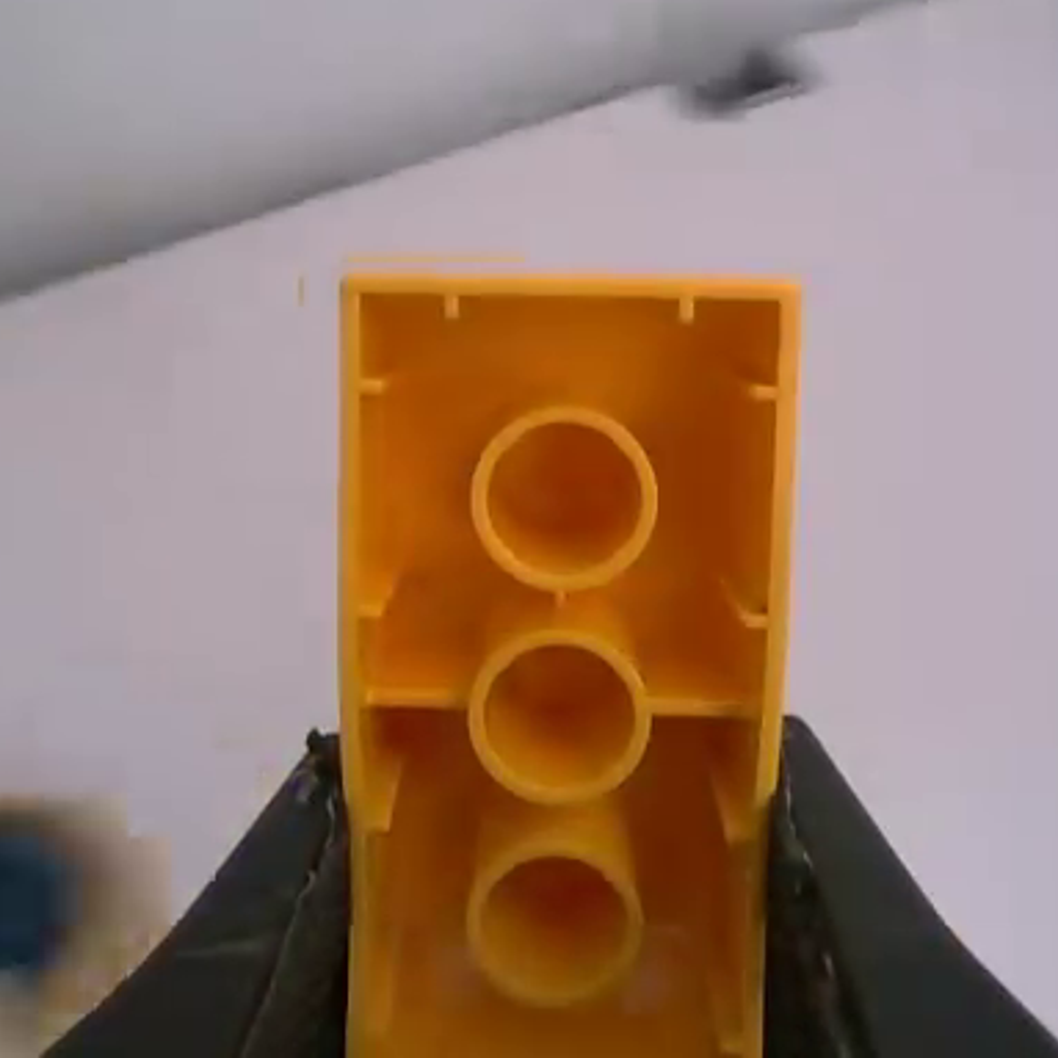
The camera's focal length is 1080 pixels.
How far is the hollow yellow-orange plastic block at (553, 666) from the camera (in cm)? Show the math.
Real size ≈ 3.2 cm
Endpoints: (340, 665), (782, 669)
Size in pixels = sqrt((782 - 340)^2 + (669 - 665)^2) = 442 px
Distance = focal length * real size / size in pixels = 1080 * 3.2 / 442 = 7.8 cm
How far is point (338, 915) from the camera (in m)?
0.077
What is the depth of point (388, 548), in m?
0.087
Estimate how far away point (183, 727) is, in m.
0.304
